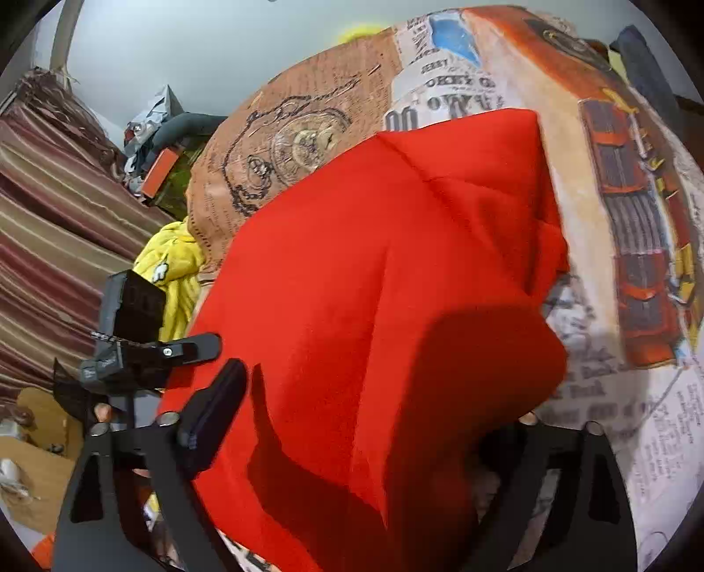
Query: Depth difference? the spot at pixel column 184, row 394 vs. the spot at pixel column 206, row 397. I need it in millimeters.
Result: 71
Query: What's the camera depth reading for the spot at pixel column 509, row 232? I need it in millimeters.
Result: 75
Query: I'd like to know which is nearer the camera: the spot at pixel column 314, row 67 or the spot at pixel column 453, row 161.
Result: spot at pixel column 453, row 161
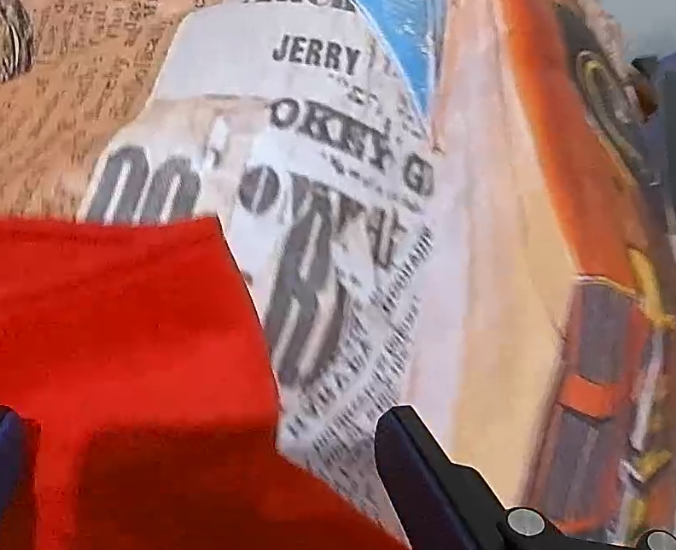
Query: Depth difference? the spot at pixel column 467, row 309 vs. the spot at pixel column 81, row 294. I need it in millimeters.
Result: 75
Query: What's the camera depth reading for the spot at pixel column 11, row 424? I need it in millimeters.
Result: 87
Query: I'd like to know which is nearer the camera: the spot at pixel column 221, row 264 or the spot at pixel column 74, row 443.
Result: spot at pixel column 74, row 443
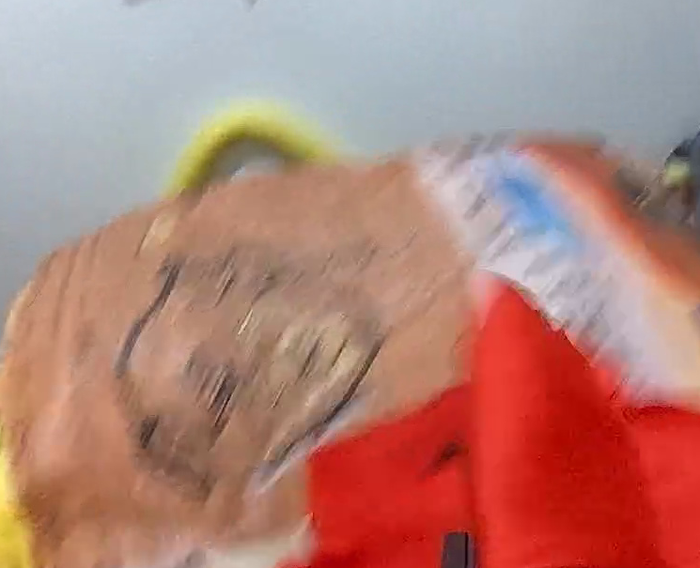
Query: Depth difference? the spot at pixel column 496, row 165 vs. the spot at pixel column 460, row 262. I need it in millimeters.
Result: 90
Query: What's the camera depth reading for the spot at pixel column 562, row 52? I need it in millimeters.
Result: 1194
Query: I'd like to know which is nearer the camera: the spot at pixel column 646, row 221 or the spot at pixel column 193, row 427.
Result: spot at pixel column 193, row 427
